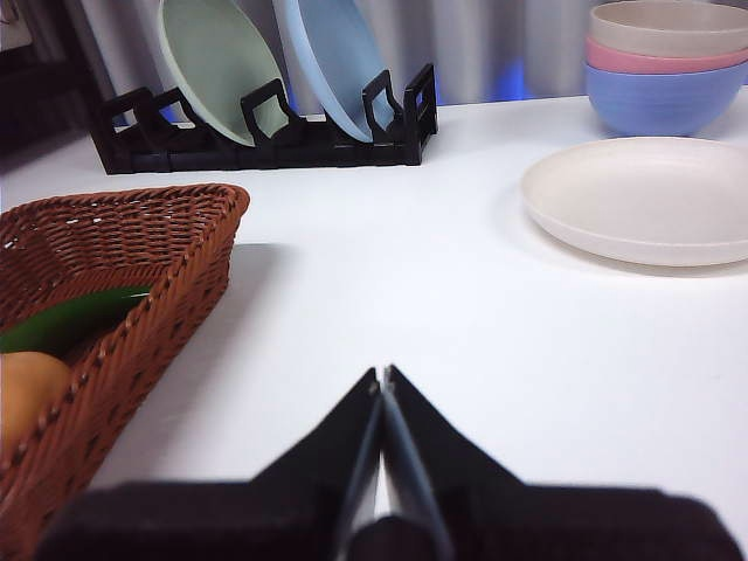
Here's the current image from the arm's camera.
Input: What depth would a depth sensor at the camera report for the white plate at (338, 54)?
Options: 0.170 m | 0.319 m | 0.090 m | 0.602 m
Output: 0.602 m
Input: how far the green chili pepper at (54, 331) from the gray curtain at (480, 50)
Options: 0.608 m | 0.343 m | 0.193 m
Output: 0.608 m
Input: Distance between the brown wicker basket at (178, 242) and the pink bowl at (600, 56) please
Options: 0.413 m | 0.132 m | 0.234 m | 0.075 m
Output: 0.413 m
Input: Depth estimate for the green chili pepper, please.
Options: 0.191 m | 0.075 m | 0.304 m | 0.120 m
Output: 0.304 m
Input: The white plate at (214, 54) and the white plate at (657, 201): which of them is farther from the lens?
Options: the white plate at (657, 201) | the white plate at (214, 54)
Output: the white plate at (214, 54)
